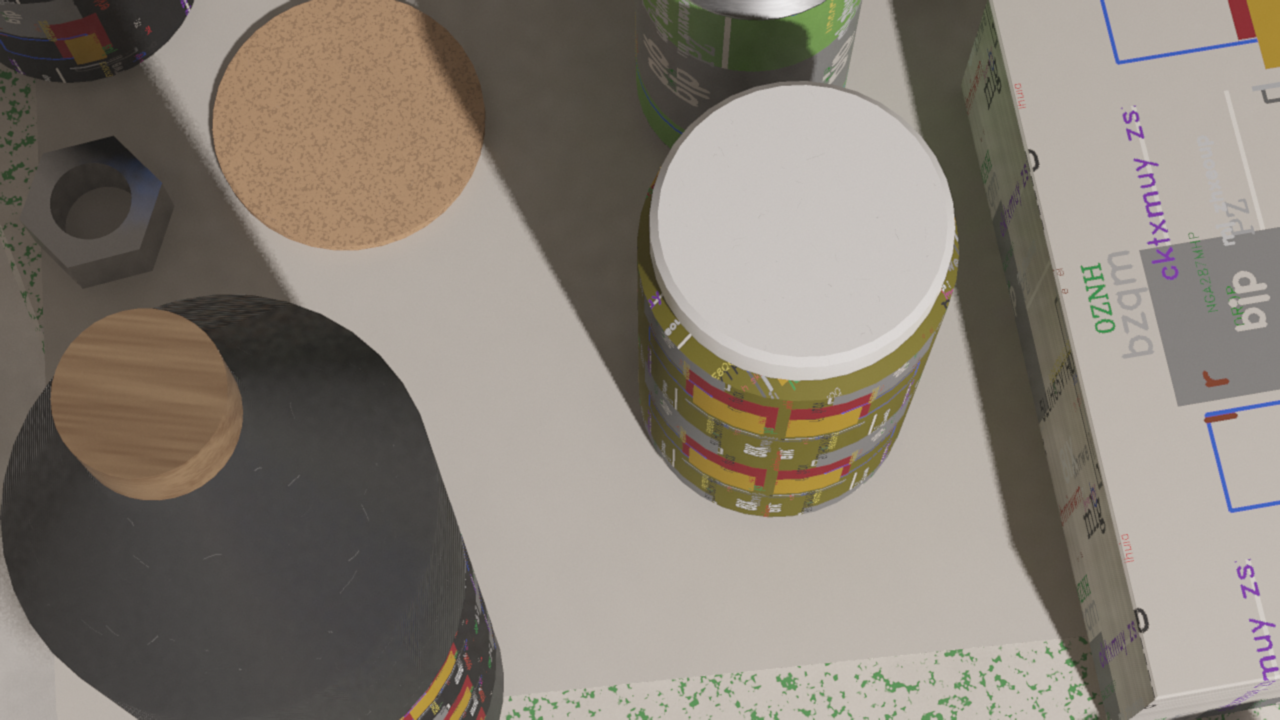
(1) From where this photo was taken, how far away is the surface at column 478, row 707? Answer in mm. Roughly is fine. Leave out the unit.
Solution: 635
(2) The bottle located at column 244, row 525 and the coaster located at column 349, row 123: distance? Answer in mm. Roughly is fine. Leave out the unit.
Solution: 335
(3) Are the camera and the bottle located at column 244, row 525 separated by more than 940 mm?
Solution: No
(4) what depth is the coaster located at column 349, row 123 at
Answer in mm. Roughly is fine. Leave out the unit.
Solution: 748
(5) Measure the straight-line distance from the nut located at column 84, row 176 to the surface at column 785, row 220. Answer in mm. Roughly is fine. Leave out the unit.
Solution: 260
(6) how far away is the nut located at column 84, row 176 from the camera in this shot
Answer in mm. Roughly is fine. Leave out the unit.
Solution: 735
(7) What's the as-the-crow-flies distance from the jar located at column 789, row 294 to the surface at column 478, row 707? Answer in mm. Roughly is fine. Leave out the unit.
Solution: 147
